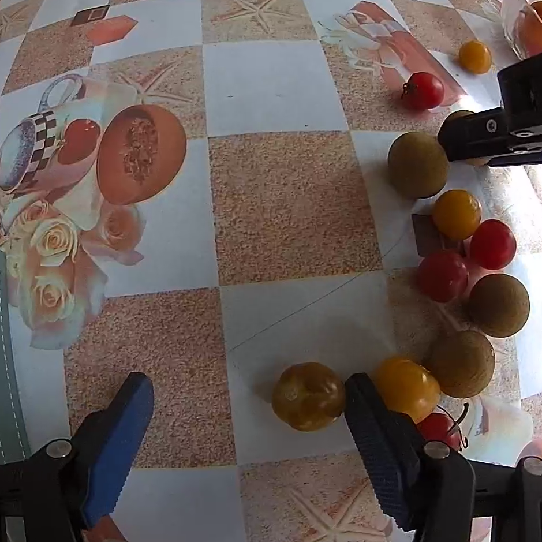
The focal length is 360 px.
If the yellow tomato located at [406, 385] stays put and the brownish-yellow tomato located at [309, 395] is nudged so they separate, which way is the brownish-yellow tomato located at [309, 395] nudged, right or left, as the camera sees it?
left
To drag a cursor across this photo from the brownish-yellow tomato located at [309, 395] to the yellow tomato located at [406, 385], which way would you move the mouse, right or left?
right
